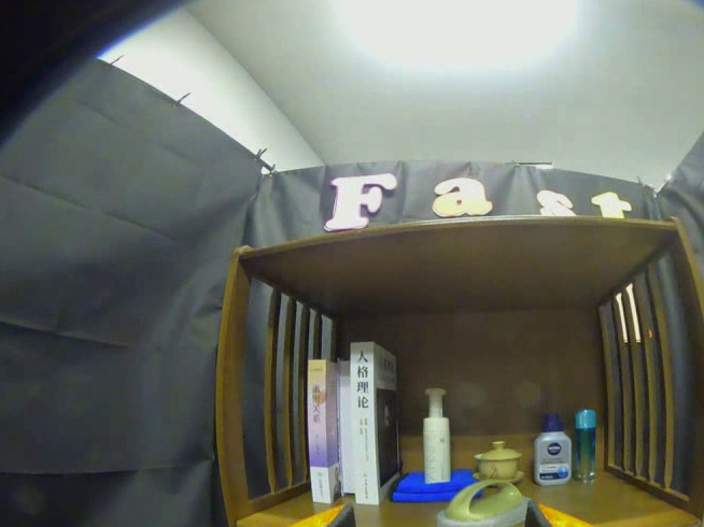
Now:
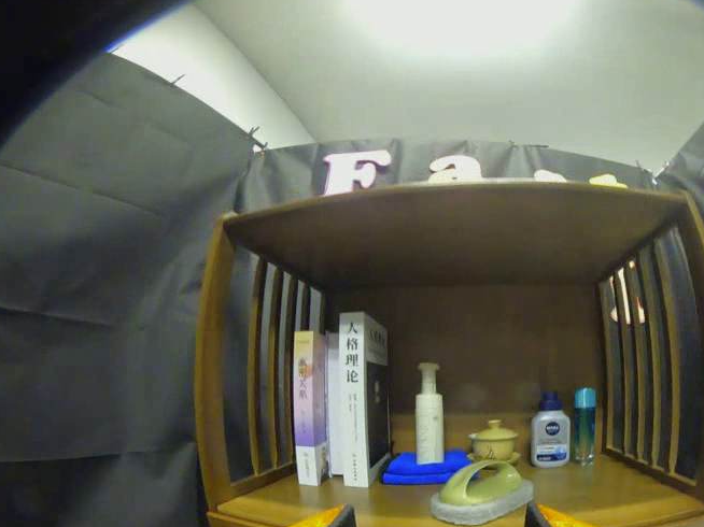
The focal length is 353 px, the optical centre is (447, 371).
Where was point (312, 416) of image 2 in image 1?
[325, 439]
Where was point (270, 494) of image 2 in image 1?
[286, 510]
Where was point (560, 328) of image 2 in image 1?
[561, 351]
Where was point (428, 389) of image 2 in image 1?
[436, 413]
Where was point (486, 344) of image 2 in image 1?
[490, 368]
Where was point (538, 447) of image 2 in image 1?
[541, 467]
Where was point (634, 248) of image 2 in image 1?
[631, 274]
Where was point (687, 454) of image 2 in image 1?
[681, 470]
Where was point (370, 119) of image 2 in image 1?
[376, 141]
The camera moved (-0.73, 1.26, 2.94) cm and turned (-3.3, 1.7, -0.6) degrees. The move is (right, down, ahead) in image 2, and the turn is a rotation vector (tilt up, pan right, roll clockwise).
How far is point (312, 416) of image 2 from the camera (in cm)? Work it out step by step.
In image 1: (325, 439)
Lens distortion: too large to triangulate
Estimated depth ≈ 44.2 cm
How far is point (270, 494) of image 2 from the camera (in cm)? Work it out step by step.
In image 1: (286, 510)
Lens distortion: too large to triangulate
Estimated depth ≈ 38.0 cm
